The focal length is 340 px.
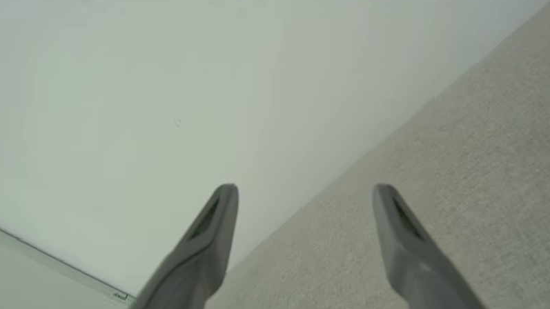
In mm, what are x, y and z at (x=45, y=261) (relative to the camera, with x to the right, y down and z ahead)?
(-675, 316, 1003)

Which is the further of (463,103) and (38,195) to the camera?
(38,195)

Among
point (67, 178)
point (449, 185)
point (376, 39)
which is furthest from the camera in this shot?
point (67, 178)

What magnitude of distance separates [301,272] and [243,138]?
1.194 feet

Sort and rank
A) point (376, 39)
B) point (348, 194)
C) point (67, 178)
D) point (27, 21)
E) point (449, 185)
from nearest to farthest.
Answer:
point (449, 185), point (348, 194), point (376, 39), point (27, 21), point (67, 178)

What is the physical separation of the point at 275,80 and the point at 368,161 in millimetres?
261

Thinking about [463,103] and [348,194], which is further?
[348,194]

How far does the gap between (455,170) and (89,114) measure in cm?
71.7

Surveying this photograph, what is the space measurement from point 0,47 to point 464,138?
83.8 cm

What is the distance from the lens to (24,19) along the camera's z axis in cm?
65.5

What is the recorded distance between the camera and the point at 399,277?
7.9cm

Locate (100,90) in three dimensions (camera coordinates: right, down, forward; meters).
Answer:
(-0.347, -0.127, 0.702)

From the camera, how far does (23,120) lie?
77.4cm

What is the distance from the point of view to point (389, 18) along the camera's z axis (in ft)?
1.753

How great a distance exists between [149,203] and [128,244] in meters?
0.183

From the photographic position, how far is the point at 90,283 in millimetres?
1031

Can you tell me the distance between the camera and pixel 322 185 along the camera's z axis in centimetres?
71.5

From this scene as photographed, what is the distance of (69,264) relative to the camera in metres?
1.032

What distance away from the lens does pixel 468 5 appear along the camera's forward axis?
19.82 inches

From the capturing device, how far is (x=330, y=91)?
61.1cm

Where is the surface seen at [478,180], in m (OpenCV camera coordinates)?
(0.161, 0.020, 0.252)

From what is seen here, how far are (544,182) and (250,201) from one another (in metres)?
0.622

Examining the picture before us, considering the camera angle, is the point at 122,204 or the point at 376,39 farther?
the point at 122,204
